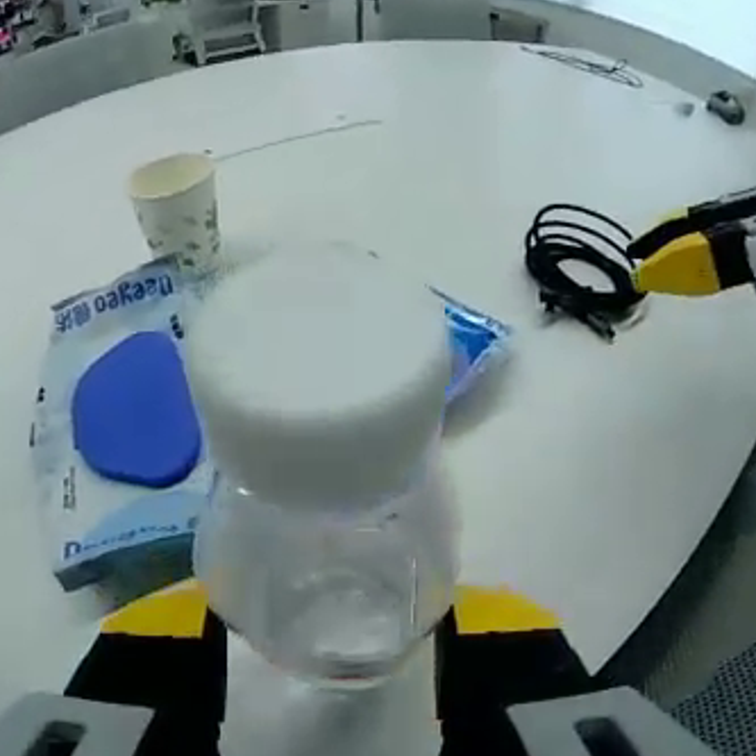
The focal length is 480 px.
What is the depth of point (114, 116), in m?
0.68
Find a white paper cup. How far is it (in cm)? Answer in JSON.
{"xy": [173, 191], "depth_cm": 28.1}
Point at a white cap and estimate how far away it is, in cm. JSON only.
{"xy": [321, 357], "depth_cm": 5.6}
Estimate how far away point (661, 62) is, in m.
1.55
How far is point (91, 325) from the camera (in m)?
0.29
